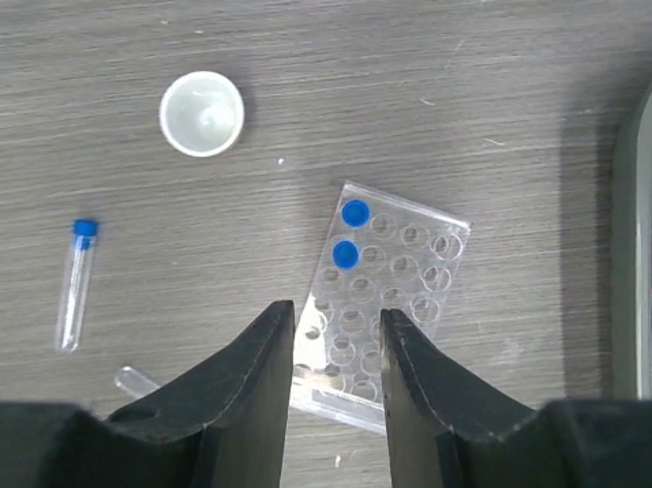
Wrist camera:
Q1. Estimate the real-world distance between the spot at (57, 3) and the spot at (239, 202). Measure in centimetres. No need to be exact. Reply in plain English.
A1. The direct distance between the spot at (57, 3) and the spot at (239, 202) works out to 16 cm.

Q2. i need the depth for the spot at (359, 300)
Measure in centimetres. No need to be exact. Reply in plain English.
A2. The spot at (359, 300) has a depth from the camera of 33 cm.

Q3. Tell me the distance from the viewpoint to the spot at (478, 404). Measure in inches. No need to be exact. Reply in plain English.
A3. The camera is separated from the spot at (478, 404) by 3 in.

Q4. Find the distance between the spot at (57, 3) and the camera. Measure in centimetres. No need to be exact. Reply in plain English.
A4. Looking through the camera, the spot at (57, 3) is about 33 cm away.

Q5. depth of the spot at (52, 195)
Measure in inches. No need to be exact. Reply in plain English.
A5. The z-distance from the camera to the spot at (52, 195) is 13 in.

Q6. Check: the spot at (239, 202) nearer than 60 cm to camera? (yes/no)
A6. Yes.

